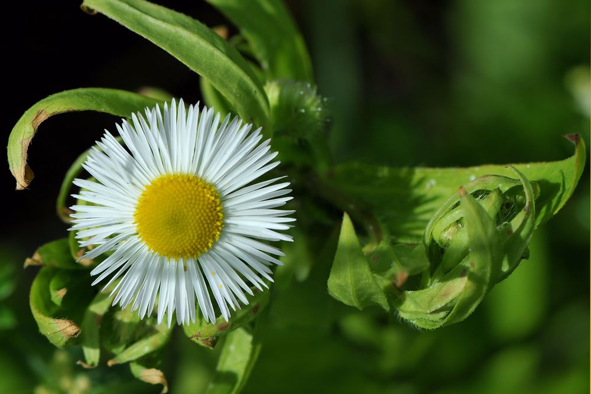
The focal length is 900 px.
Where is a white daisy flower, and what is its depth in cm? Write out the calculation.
Location: (182, 213)
Opposite edges: (173, 100), (192, 321)
Apparent size = √((192 − 173)² + (321 − 100)²) = 222 px
Real size ≈ 1.8 cm
Depth = focal length × real size / apparent size = 900 × 1.8 / 222 = 7.3 cm
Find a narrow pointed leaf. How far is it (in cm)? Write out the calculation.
Location: (61, 106)
Opposite edges: (7, 150), (139, 94)
Apparent size = √((139 − 7)² + (150 − 94)²) = 143 px
Real size ≈ 1.1 cm
Depth = focal length × real size / apparent size = 900 × 1.1 / 143 = 6.9 cm
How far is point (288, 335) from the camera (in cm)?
10.9
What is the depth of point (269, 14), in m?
0.092
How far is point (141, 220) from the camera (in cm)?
7.4
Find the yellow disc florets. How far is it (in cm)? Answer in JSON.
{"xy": [178, 216], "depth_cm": 7.2}
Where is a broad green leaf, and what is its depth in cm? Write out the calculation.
Location: (432, 189)
Opposite edges: (328, 198), (578, 177)
Apparent size = √((578 − 328)² + (198 − 177)²) = 251 px
Real size ≈ 2.4 cm
Depth = focal length × real size / apparent size = 900 × 2.4 / 251 = 8.6 cm
